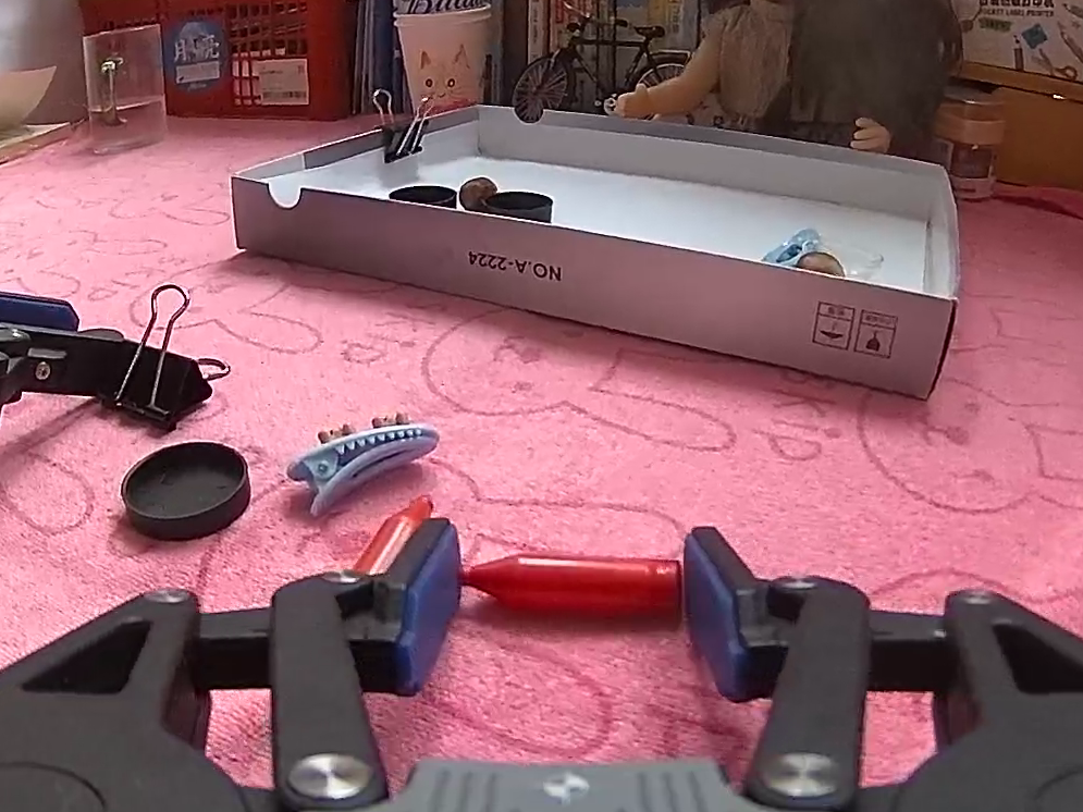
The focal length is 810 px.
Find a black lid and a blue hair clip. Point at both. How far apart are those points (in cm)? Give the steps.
Black lid: at (183, 492), depth ~ 18.6 cm
Blue hair clip: at (346, 458), depth ~ 19.0 cm
Gap in the image plane ~ 4.4 cm
Depth gap = 19.0 - 18.6 = 0.4 cm
Total distance = sqrt(gap in the image plane**2 + depth gap**2) = sqrt(4.4**2 + 0.4**2) = 4.4 cm
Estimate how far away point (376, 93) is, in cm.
69.4
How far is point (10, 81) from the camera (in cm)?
58.9
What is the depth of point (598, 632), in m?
0.157
